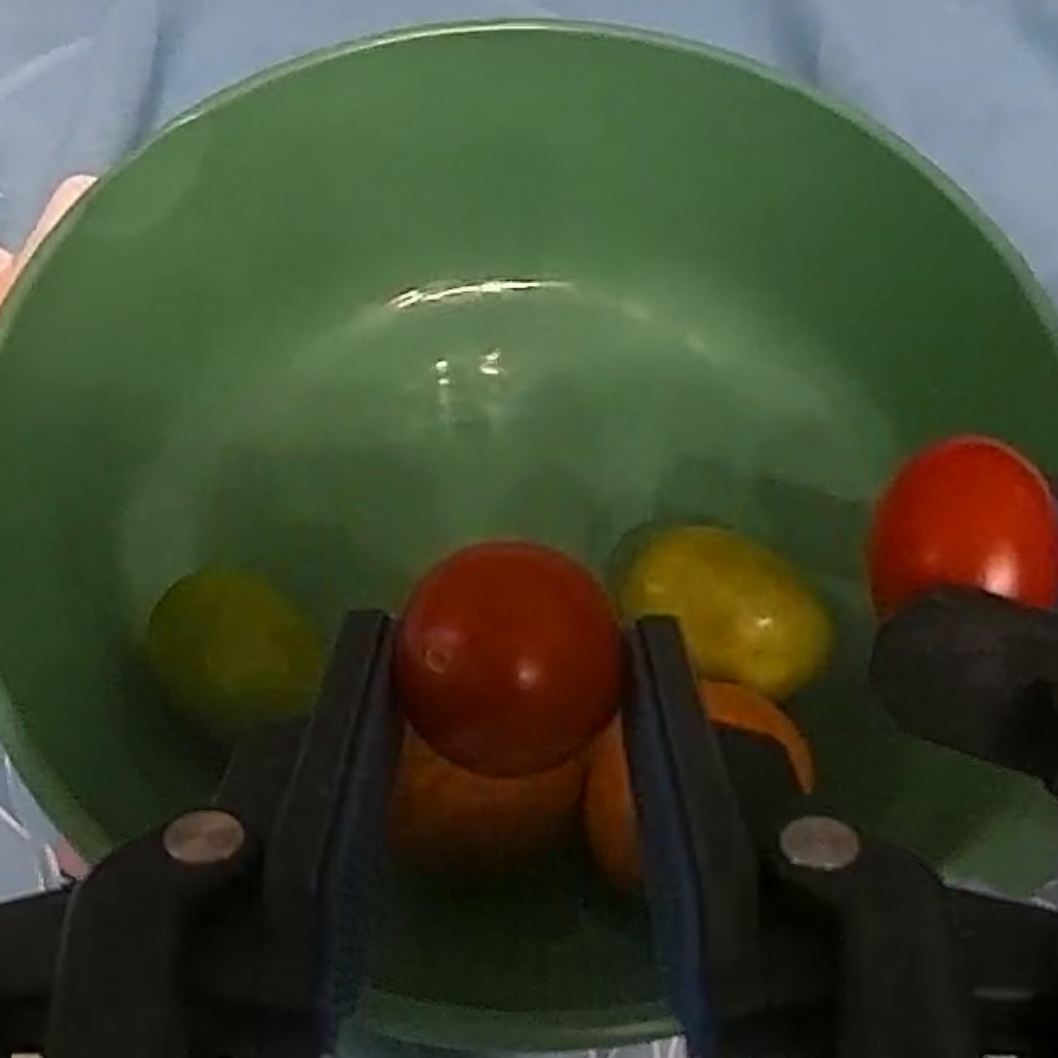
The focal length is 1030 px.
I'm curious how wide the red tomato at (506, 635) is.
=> Approximately 2.4 centimeters.
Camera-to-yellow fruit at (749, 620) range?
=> 19.3 centimeters from the camera.
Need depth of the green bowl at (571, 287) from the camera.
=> Close to 26.5 centimeters.
